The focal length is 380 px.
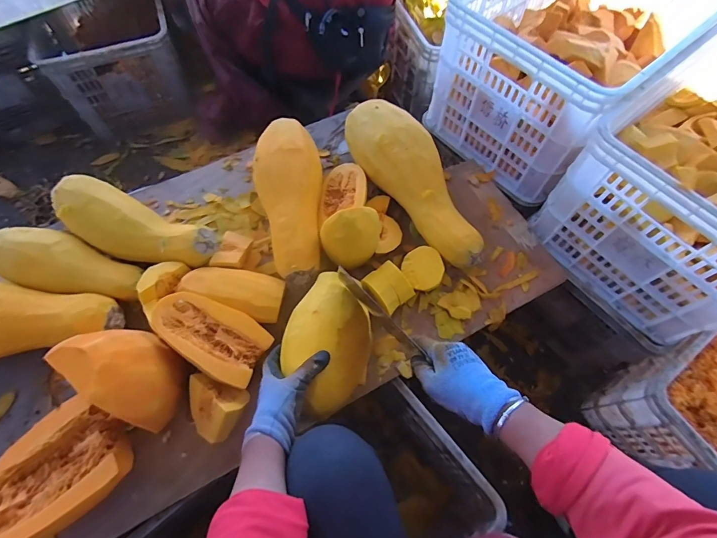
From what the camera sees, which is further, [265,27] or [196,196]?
[265,27]

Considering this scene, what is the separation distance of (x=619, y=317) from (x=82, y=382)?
2.901ft

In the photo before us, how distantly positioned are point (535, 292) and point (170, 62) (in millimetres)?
1126

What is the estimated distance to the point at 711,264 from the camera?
554 mm

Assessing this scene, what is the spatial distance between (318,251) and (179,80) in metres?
0.820

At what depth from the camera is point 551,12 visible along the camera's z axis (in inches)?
30.04

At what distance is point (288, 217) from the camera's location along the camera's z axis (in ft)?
2.190

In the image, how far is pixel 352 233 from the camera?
608 mm

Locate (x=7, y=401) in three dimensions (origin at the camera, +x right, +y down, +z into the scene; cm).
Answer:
(-58.4, 22.0, 62.8)

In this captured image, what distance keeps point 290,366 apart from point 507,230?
1.690ft

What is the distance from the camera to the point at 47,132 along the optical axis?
1.164 m

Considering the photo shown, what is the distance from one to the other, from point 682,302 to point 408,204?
0.485 meters

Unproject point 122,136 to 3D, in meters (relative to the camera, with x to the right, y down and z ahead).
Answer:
(-0.746, -0.417, 1.185)

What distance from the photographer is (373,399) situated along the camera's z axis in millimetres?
870

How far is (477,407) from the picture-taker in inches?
17.33

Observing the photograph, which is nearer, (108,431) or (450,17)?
(108,431)

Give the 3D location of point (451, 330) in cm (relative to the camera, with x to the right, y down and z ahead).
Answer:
(16.8, 11.2, 68.8)

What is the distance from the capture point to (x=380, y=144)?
70.1cm

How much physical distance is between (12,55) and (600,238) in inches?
60.00

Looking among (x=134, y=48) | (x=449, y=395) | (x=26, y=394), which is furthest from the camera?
(x=134, y=48)

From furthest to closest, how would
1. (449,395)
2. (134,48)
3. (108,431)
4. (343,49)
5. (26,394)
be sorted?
(134,48) > (343,49) > (26,394) > (108,431) > (449,395)

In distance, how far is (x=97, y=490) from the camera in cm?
48.4

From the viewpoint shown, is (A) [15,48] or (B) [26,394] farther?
(A) [15,48]
